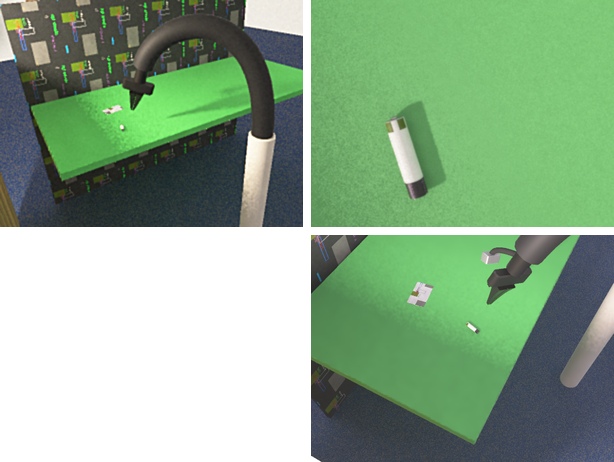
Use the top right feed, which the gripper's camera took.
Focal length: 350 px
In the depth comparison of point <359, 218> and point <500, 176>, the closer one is point <500, 176>.
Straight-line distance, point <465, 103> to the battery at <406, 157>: 1.7 inches.
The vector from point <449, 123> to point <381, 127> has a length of 1.6 inches.
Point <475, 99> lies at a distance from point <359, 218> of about 4.1 inches.
